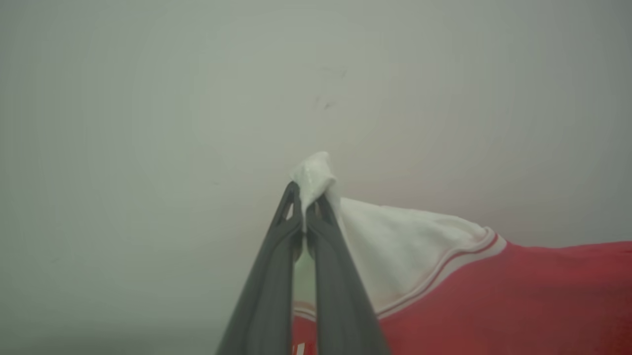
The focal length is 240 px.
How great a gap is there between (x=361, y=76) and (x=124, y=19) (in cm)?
24.4

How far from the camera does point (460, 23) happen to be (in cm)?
24.6

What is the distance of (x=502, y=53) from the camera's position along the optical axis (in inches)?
9.91

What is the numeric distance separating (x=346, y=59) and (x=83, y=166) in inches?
12.82

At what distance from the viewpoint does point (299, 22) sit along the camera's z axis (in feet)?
0.76

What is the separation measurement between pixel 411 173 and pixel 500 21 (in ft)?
0.62

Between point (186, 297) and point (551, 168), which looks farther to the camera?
point (186, 297)

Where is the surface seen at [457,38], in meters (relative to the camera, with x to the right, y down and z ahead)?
(0.144, -0.132, 0.241)

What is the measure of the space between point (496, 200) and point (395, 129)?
0.552 feet

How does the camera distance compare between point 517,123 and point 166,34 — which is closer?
point 166,34

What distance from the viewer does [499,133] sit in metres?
0.27

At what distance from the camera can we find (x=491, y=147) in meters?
0.28

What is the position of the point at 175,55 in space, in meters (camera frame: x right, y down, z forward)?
(-0.140, -0.113, 0.239)

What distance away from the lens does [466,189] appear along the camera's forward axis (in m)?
0.30

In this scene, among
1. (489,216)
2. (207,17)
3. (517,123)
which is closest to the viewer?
(207,17)

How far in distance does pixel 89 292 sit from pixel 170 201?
0.601 feet

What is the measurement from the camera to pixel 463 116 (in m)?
0.26

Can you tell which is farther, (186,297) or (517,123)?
(186,297)

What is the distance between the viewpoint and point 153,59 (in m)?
0.24

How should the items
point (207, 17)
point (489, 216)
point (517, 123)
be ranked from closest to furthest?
1. point (207, 17)
2. point (517, 123)
3. point (489, 216)

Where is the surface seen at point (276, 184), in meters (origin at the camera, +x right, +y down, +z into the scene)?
(-0.047, 0.020, 0.291)

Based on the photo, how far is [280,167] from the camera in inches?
11.15

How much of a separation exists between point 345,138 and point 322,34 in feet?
0.35
